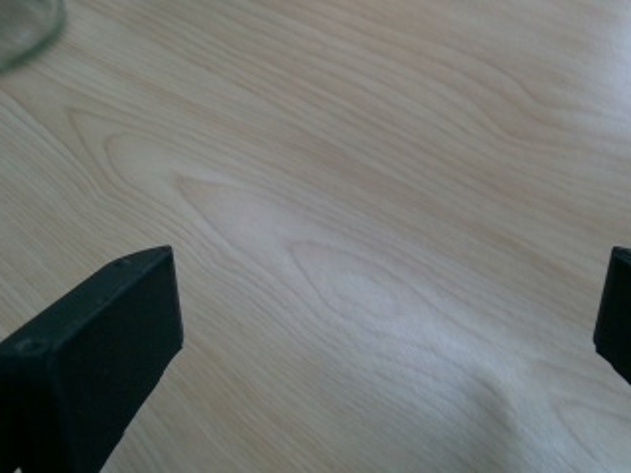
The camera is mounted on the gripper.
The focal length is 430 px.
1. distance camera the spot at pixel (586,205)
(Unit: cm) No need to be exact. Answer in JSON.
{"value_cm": 16}
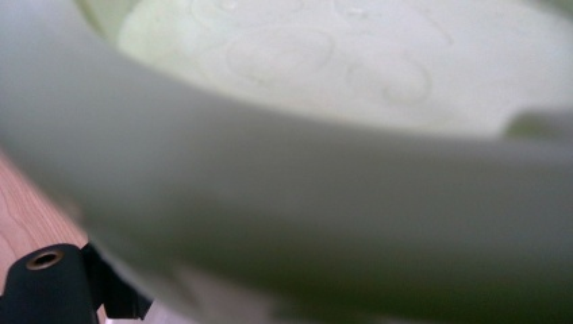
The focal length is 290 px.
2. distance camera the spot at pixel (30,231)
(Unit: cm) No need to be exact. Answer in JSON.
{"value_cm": 23}
